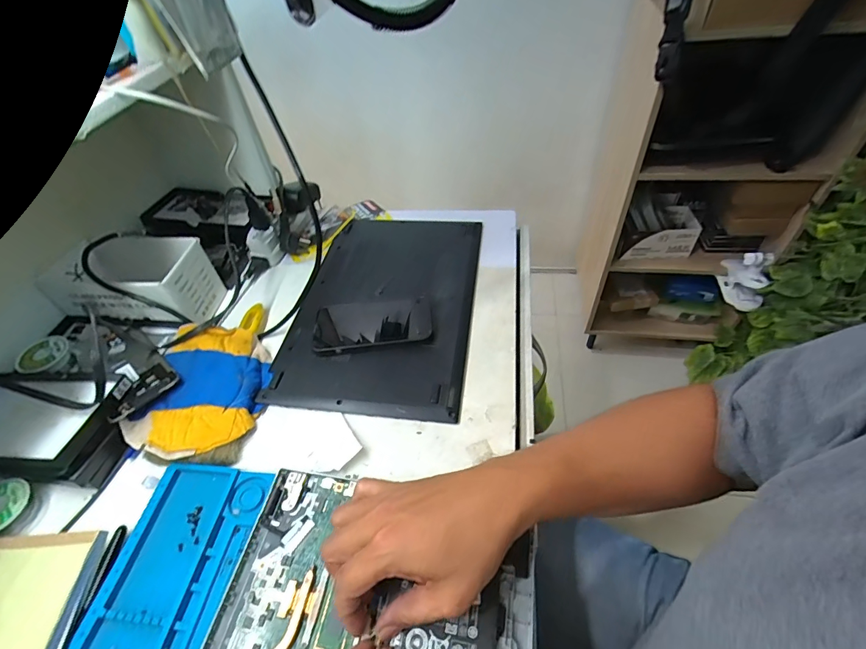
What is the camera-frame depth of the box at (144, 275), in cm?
57.0
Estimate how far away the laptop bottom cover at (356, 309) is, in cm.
58.0
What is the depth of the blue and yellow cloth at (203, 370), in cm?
49.2
